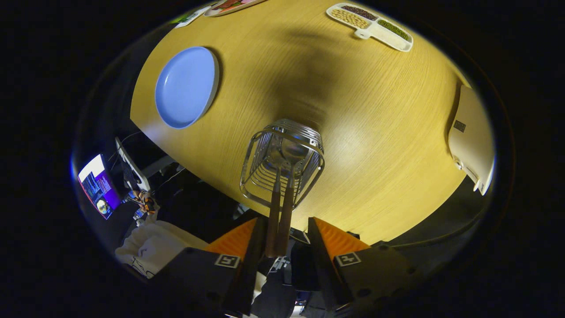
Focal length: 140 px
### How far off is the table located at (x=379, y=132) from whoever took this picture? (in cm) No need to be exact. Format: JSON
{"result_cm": 19}

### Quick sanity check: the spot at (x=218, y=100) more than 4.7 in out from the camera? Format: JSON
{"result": true}

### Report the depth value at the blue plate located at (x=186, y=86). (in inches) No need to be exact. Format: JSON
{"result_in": 8}

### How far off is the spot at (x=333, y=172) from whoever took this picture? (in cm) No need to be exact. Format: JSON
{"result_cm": 24}

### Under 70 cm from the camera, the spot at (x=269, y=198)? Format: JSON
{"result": true}

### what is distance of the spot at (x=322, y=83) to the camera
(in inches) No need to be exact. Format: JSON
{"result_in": 7}

